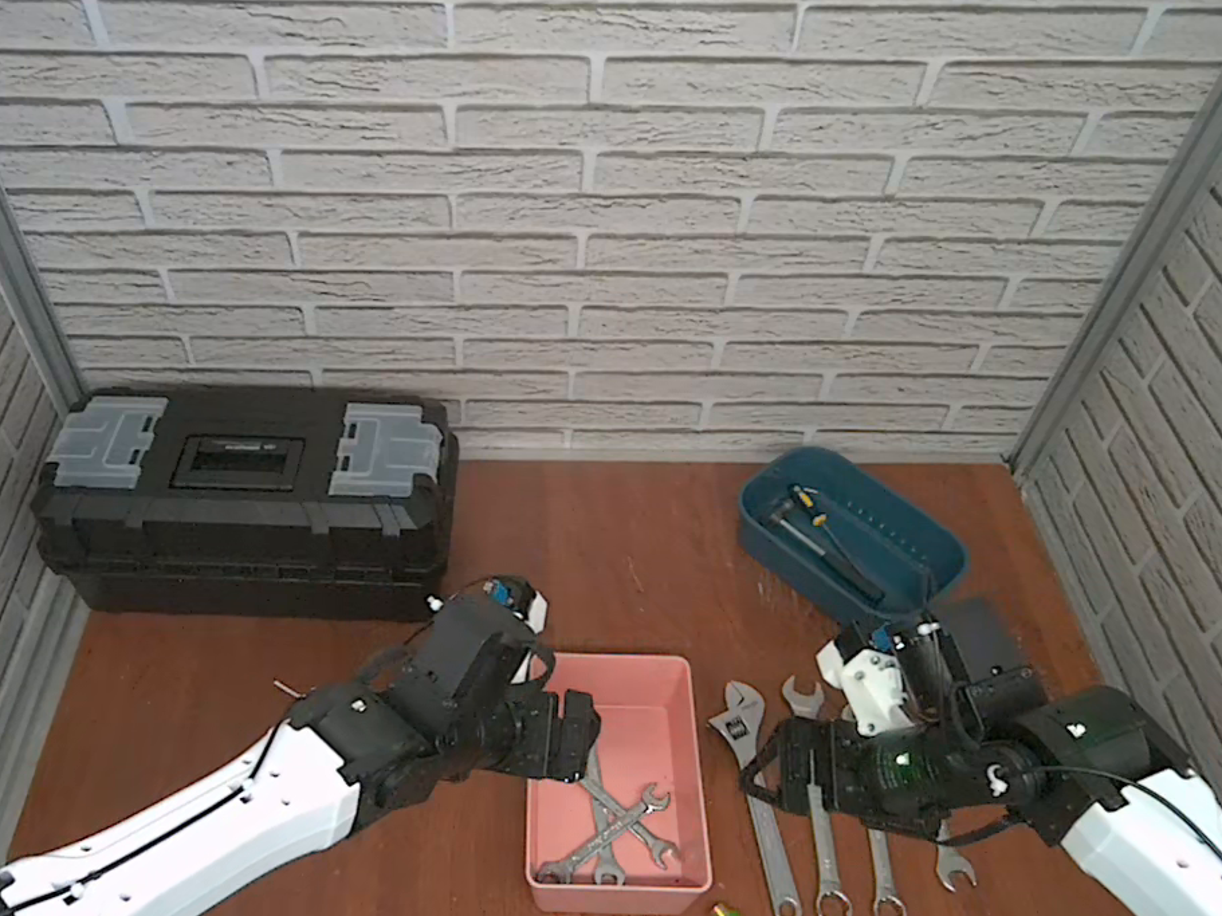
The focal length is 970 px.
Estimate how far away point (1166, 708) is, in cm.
100.6
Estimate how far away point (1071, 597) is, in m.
1.168
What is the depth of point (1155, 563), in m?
1.024
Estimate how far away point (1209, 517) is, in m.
0.944
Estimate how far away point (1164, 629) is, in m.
1.009
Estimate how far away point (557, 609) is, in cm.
108.6
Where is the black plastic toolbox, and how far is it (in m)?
(353, 502), 0.930 m
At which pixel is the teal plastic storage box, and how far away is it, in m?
(879, 565), 1.142 m
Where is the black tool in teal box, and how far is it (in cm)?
(798, 508), 117.0 cm
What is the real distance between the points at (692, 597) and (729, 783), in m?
0.230
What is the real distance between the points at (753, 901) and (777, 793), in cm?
25.0
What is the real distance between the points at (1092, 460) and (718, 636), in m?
0.501
